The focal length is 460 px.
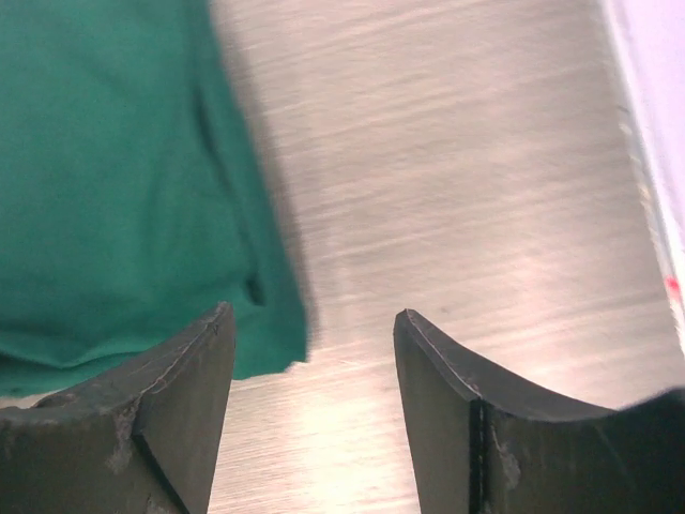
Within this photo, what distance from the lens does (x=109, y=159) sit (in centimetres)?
31.6

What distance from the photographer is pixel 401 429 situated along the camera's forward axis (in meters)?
0.351

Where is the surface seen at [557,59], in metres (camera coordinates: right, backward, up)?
(0.165, -0.364, 0.152)

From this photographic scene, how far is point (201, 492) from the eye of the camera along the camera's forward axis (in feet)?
0.348

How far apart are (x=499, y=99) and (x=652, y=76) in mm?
113

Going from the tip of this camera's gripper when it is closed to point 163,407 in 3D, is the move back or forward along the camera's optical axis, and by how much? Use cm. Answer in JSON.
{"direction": "back", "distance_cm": 6.9}

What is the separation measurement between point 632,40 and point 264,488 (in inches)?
17.58

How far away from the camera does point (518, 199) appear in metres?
0.359

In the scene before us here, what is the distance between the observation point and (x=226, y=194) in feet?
1.012

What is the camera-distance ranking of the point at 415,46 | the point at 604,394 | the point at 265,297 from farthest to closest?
the point at 415,46 → the point at 604,394 → the point at 265,297

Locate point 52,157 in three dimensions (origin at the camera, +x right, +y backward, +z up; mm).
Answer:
(-206, -319, 71)

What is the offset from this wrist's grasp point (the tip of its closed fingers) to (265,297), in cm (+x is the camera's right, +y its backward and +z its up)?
(-3.9, -14.5, -0.6)

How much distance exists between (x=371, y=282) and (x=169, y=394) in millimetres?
284

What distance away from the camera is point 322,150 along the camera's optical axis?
373 mm

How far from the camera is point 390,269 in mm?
362

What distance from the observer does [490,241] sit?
35.8 centimetres

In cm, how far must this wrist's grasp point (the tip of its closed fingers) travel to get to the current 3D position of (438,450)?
6.5

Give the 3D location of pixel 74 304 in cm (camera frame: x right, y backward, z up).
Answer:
(-18.4, -30.7, -3.3)

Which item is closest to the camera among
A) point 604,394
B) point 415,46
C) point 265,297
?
point 265,297

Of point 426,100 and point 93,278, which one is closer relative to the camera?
point 93,278

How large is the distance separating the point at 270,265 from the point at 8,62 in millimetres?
241

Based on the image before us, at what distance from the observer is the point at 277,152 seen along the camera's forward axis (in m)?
0.376

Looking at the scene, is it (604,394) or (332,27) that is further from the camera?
(332,27)

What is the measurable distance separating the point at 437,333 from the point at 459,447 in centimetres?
3.8

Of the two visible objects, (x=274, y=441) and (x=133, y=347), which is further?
(x=274, y=441)

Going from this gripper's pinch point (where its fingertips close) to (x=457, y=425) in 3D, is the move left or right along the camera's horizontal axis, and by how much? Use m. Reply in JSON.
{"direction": "right", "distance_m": 0.030}

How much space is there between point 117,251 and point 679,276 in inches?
15.85
